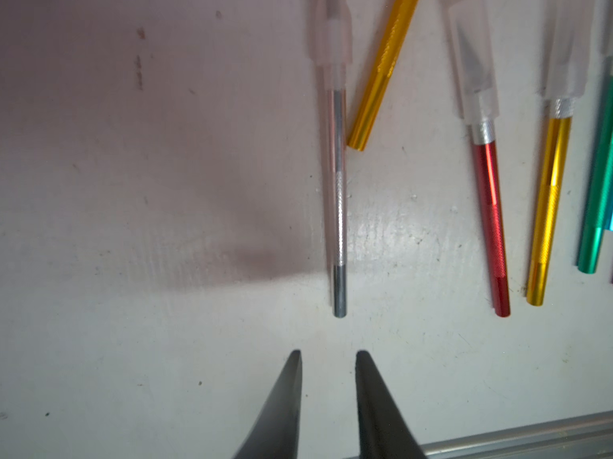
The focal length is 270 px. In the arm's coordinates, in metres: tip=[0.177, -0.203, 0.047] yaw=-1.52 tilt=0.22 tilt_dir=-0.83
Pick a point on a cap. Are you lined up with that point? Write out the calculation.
Cap: at (469, 25)
Going straight down, the gripper lands at: (314, 300)
Gap right in the image ≈ 0.059 m
Gap up in the image ≈ 0.109 m
Image right, in the arm's axes = (cos(yaw), sin(yaw)) = (cos(-1.52), sin(-1.52)) = (0.051, -0.999)
Image up, in the arm's axes = (-sin(yaw), cos(yaw)) = (0.999, 0.051)
Move = gap right * image right + gap up * image up = 0.059 * (0.051, -0.999) + 0.109 * (0.999, 0.051) = (0.112, -0.053) m
New position = tip + move = (0.177, -0.203) + (0.112, -0.053) = (0.289, -0.256) m
Length of the move = sqrt(0.112^2 + (-0.053)^2) = 0.124 m
Lined up (within 0.02 m)? 0.124 >= 0.02, so no
